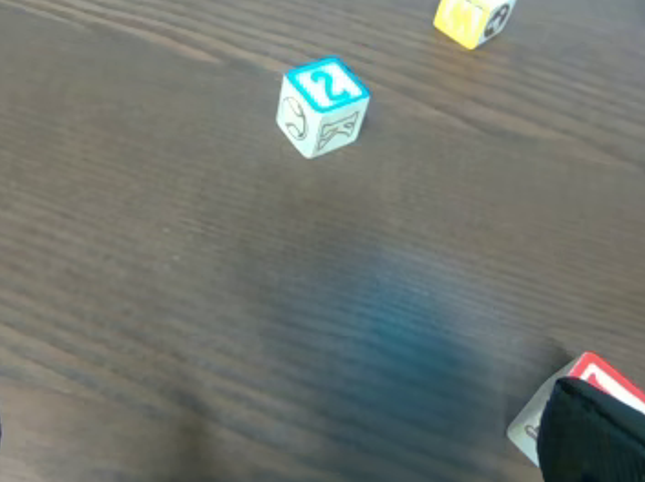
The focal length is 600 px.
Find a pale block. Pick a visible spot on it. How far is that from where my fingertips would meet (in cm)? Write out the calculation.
Where the fingertips would meet: pixel (257, 407), depth ≈ 9.5 cm
Pale block: pixel (322, 94), depth ≈ 26.0 cm
Ahead = object depth - fingertip depth = 26.0 - 9.5 = 16.5 cm
Right of the fingertips ≈ 2.6 cm
Down from the fingertips ≈ -7.9 cm
Distance = √(ahead² + right² + down²) = √(16.5² + 2.6² + (-7.9)²) = 18.5 cm
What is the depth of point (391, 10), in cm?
35.8
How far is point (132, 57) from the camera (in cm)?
30.8
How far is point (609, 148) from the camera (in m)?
0.304
